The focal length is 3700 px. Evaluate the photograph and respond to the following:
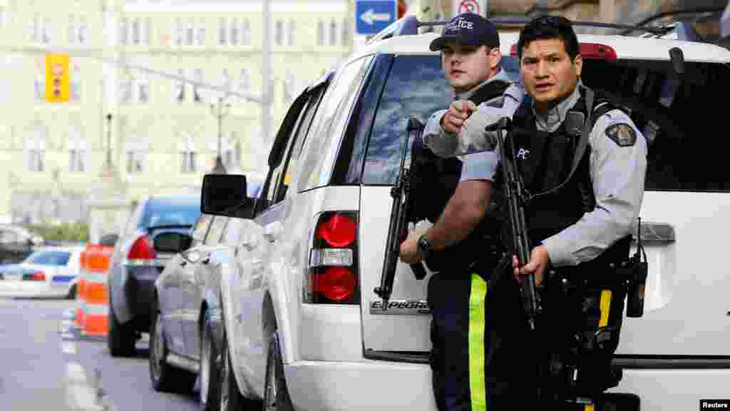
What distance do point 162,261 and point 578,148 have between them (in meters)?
24.0

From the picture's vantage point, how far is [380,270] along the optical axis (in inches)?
482

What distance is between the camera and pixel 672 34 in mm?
14836

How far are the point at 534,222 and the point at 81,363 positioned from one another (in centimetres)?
2361

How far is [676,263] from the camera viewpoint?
41.0 ft

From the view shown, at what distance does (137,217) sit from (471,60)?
2482cm

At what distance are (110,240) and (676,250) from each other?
30.2m

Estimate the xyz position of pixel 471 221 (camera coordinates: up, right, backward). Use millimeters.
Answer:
(-48, 320, -11102)

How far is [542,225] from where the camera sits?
1084 cm

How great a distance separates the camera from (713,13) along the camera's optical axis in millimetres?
38062

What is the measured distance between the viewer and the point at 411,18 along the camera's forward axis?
14281mm

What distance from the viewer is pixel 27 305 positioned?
7956cm

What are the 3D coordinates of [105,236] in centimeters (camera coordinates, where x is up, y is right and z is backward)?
(-35, -297, -4222)

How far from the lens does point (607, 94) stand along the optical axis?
13234 mm

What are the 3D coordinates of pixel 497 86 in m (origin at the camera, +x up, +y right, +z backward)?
(0.38, 0.43, -11.95)

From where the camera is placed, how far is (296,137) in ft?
53.2

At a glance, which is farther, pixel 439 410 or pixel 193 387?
pixel 193 387

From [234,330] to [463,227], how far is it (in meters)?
6.48

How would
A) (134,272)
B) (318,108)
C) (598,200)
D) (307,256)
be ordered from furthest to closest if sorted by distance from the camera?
(134,272)
(318,108)
(307,256)
(598,200)

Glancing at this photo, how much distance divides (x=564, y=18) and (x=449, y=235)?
2.48 feet

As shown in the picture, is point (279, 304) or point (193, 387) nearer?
point (279, 304)

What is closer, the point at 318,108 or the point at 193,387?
the point at 318,108

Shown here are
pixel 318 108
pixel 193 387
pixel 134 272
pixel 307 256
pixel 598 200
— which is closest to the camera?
pixel 598 200
